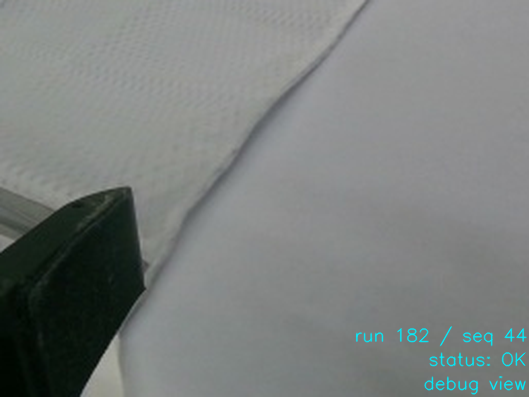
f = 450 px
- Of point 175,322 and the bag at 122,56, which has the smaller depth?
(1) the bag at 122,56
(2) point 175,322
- 2
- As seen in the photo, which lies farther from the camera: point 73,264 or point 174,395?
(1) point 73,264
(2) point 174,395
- 2
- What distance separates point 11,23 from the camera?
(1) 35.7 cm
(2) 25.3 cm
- 1
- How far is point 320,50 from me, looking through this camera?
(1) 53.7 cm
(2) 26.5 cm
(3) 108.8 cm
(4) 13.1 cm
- 2
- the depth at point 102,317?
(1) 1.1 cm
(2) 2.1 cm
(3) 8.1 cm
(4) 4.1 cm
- 3
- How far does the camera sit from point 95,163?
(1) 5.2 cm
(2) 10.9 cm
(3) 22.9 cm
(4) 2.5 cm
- 3
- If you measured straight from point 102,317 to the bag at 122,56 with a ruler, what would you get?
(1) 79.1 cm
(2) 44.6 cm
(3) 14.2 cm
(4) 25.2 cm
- 4
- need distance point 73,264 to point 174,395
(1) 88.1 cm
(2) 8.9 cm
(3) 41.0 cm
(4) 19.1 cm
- 2
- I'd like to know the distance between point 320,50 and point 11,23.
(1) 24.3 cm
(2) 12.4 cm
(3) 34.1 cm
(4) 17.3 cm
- 1
